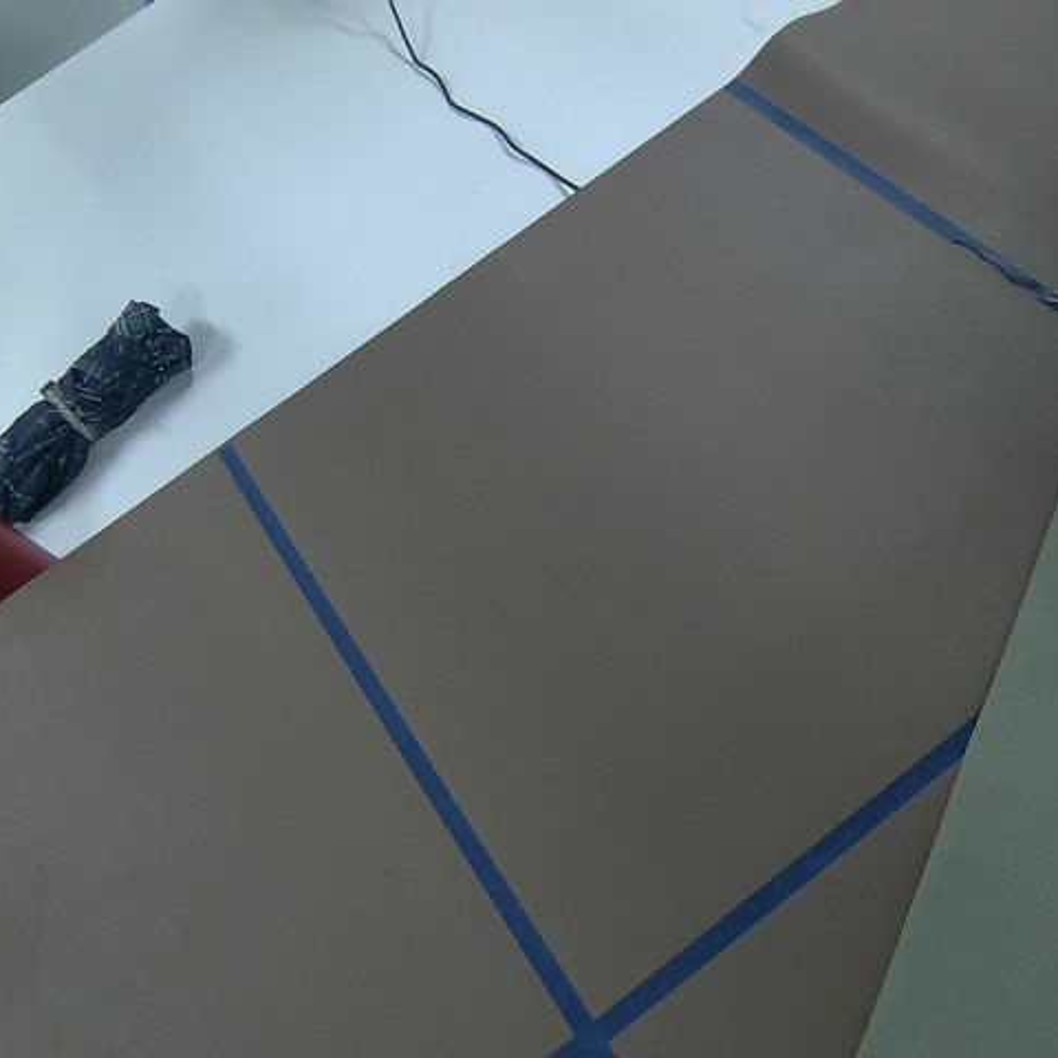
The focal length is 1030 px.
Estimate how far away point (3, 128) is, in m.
1.045
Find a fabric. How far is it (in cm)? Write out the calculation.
Pixel: (36, 461)
Edge pixels: (46, 385), (97, 437)
Span in pixels = sqrt((97 - 46)^2 + (437 - 385)^2) = 73 px
Real span: about 5.2 cm
Depth = focal length * real span / span in pixels = 1030 * 5.2 / 73 = 73.4 cm
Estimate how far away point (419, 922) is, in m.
0.465
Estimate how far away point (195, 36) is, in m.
1.034
